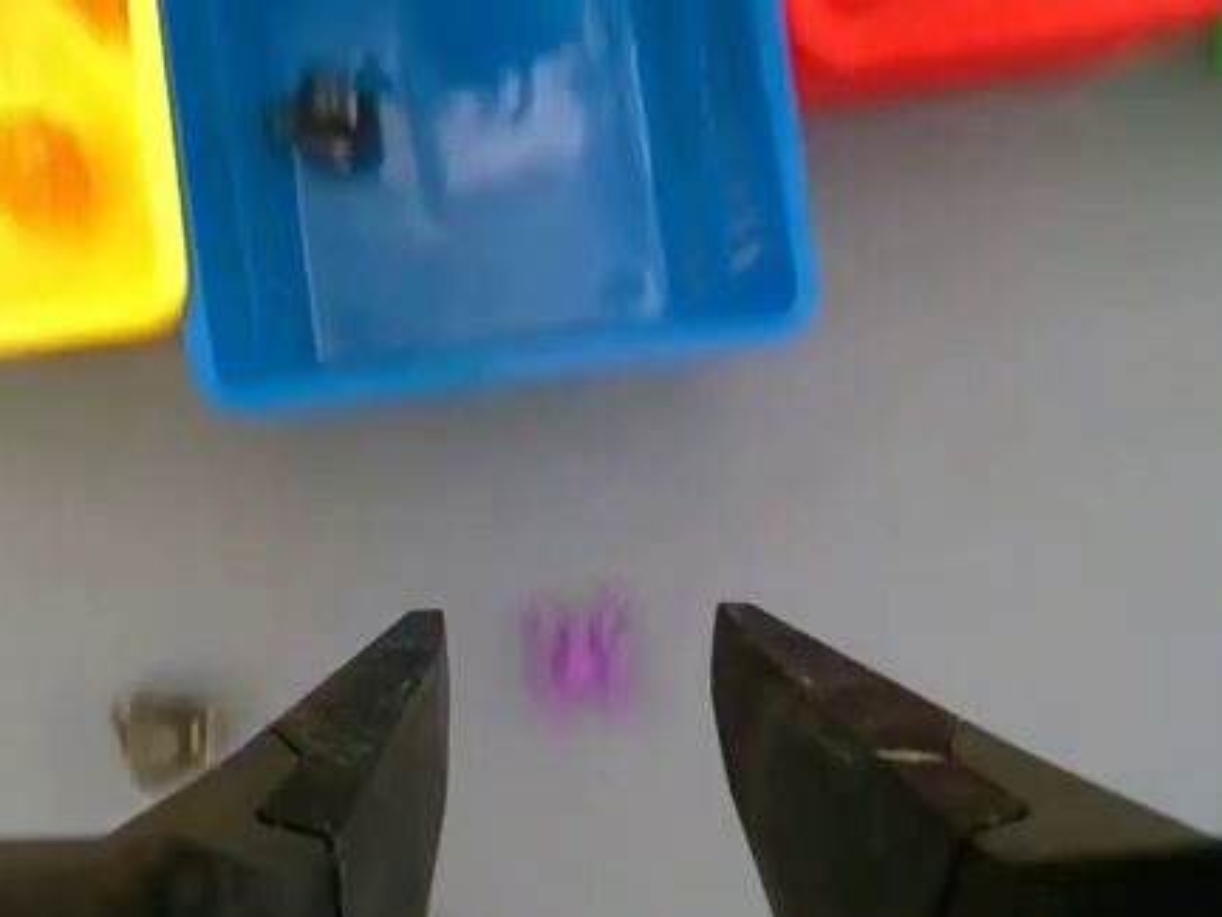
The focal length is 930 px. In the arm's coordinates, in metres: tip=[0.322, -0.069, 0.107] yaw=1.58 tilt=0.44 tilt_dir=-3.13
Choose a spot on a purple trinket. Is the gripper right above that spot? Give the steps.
Purple trinket: pixel (575, 652)
Spot straight below the gripper: (531, 626)
Gap right in the picture ≈ 0.010 m
Gap up in the picture ≈ -0.006 m
Picture right, in the arm's axes = (cos(yaw), sin(yaw)) = (cos(1.58), sin(1.58)) = (-0.009, 1.000)
Picture up, in the arm's axes = (-sin(yaw), cos(yaw)) = (-1.000, -0.009)
Move = gap right × picture right + gap up × picture up = 0.010 × (-0.009, 1.000) + (-0.006) × (-1.000, -0.009) = (0.006, 0.010) m
Goal = tip + move = (0.322, -0.069) + (0.006, 0.010) = (0.328, -0.059) m
Distance to move = √(0.006² + 0.010²) = 0.012 m
Lined up (within 0.02 m)? 0.012 < 0.02, so yes
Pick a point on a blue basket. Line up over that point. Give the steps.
Blue basket: pixel (719, 295)
Spot straight below the gripper: (531, 626)
Gap right in the picture ≈ 0.038 m
Gap up in the picture ≈ 0.070 m
Picture right, in the arm's axes = (cos(yaw), sin(yaw)) = (cos(1.58), sin(1.58)) = (-0.009, 1.000)
Picture up, in the arm's axes = (-sin(yaw), cos(yaw)) = (-1.000, -0.009)
Move = gap right × picture right + gap up × picture up = 0.038 × (-0.009, 1.000) + 0.070 × (-1.000, -0.009) = (-0.070, 0.037) m
Goal = tip + move = (0.322, -0.069) + (-0.070, 0.037) = (0.252, -0.032) m
Distance to move = √((-0.070)² + 0.037²) = 0.079 m
Already lined up (within 0.02 m)? 0.079 ≥ 0.02, so no
